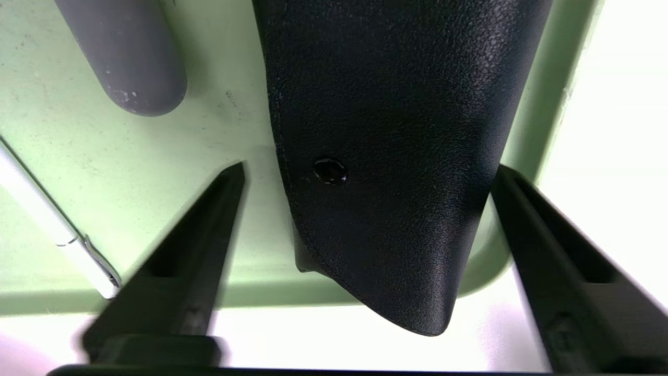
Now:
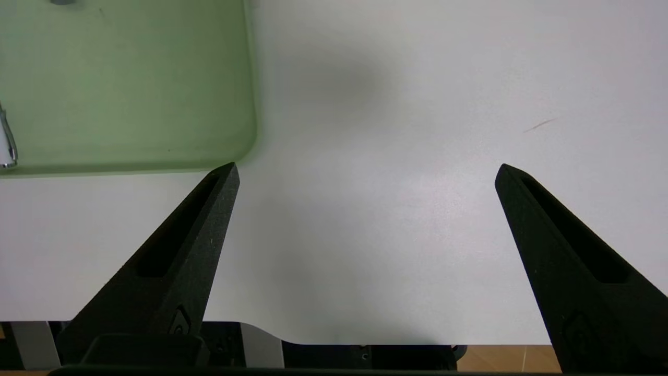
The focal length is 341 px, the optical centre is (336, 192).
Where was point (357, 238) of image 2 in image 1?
hidden
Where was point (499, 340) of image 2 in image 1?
out of view
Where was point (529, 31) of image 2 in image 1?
out of view
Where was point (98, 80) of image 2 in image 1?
hidden
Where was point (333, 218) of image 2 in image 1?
hidden
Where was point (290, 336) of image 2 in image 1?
out of view
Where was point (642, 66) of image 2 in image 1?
out of view
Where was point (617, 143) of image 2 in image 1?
out of view
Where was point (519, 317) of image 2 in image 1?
out of view
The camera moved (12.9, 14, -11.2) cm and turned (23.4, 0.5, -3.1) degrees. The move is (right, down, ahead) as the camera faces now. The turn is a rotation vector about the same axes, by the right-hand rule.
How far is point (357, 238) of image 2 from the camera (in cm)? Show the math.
Same point in image 1: hidden, so can't triangulate
Depth ≈ 27.3 cm
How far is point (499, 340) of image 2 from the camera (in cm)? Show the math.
Same point in image 1: out of view, so can't triangulate
Depth ≈ 28.7 cm
